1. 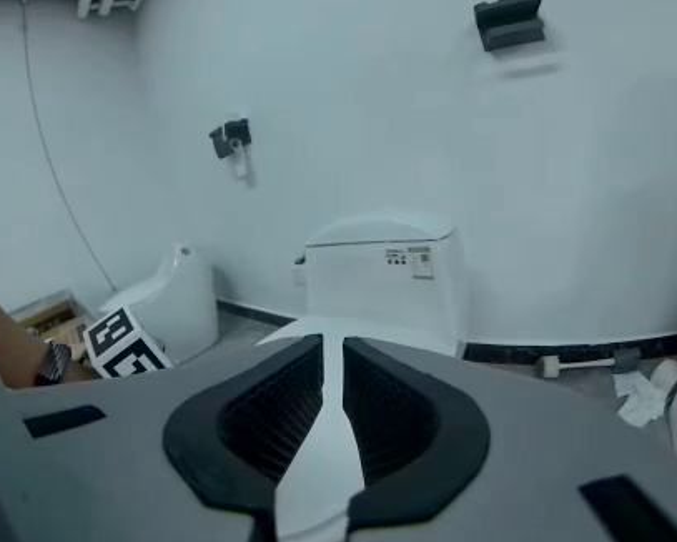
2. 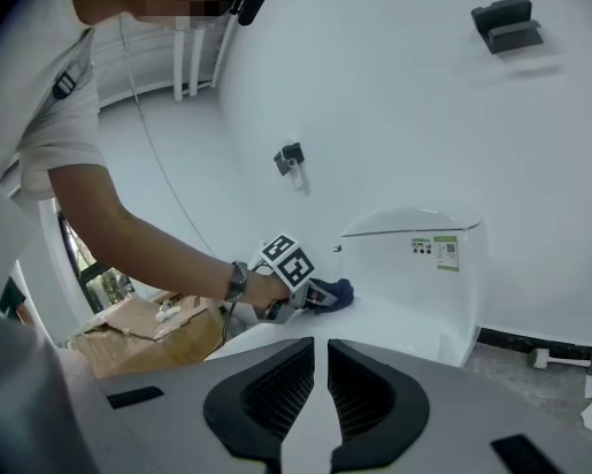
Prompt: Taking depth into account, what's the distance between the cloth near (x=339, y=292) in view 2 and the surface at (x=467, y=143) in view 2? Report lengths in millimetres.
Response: 572

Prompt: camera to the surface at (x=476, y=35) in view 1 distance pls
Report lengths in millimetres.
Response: 432

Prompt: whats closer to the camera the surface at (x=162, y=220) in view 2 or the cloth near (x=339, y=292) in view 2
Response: cloth near (x=339, y=292) in view 2

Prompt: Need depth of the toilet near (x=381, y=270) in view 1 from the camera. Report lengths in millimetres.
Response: 570

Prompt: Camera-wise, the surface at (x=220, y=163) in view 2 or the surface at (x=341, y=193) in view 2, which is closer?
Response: surface at (x=341, y=193) in view 2

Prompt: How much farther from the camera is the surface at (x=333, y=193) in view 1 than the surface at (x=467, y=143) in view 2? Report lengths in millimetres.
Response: 556

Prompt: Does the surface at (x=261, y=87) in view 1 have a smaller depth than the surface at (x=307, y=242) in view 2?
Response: Yep

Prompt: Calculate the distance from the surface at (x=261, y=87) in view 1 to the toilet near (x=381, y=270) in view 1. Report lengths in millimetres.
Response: 888

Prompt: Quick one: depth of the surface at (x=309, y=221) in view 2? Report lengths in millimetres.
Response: 1186

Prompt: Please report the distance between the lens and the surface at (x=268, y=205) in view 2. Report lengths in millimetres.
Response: 1628

